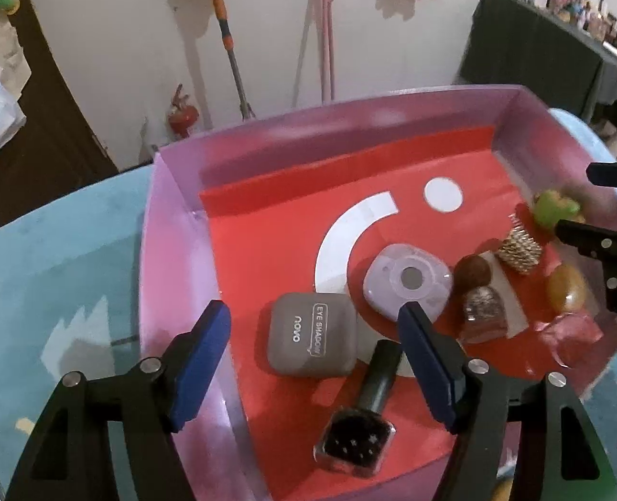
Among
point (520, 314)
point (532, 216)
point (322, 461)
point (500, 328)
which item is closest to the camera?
point (322, 461)

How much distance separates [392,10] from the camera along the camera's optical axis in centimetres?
85.6

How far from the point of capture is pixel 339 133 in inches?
7.66

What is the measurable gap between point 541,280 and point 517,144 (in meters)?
0.139

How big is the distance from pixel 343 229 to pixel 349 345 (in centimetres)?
8.5

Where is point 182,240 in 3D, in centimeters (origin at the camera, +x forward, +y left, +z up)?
(17.5, 8.0, 0.5)

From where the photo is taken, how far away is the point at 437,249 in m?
0.194

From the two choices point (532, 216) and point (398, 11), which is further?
point (398, 11)

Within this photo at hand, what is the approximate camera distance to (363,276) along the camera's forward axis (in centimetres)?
18.9

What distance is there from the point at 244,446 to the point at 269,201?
0.544ft

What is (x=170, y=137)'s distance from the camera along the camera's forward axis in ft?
3.637

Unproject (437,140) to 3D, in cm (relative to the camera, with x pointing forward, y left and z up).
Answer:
(21.3, -10.6, 8.9)

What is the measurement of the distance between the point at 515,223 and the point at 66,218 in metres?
0.430

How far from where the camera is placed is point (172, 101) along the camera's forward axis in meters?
0.991

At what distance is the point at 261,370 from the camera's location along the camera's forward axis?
163 millimetres

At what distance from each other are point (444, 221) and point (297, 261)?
0.112 metres

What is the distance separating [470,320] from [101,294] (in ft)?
0.856

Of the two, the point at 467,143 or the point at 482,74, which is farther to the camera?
the point at 482,74

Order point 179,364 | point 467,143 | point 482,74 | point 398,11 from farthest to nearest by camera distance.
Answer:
point 482,74 → point 398,11 → point 467,143 → point 179,364

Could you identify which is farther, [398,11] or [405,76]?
[405,76]

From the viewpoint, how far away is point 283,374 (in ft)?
0.504

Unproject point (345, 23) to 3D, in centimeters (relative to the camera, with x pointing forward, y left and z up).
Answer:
(89.2, -14.4, 87.8)

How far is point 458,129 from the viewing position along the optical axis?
21.1cm
